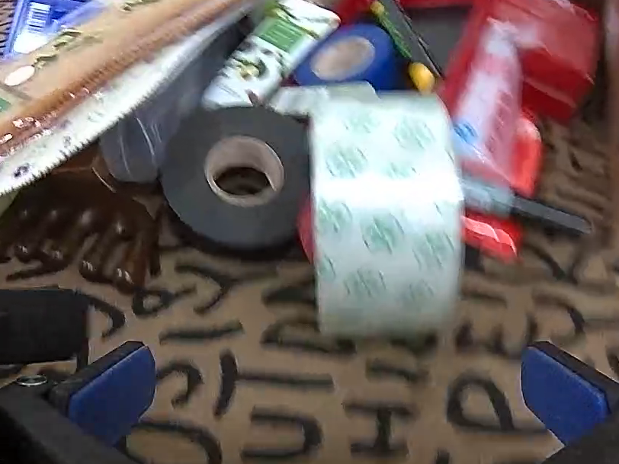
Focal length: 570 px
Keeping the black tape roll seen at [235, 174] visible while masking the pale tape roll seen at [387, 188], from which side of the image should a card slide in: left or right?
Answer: right
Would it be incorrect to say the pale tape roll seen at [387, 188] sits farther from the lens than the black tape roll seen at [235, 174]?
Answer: yes
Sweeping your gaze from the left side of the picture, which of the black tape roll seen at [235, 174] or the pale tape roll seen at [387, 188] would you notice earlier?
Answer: the black tape roll
